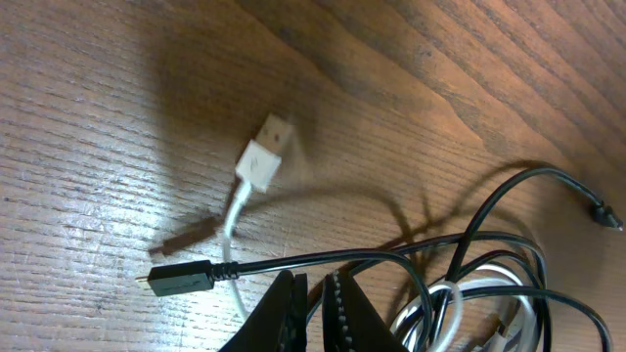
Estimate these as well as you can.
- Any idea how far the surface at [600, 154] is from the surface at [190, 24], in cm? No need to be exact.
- approximately 23 centimetres
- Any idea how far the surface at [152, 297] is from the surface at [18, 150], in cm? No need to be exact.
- approximately 7 centimetres
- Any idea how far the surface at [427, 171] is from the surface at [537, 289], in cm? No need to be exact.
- approximately 11 centimetres
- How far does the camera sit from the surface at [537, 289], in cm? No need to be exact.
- approximately 19 centimetres
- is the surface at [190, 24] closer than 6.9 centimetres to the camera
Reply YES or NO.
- NO
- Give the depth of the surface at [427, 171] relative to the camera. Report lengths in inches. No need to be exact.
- approximately 6 inches
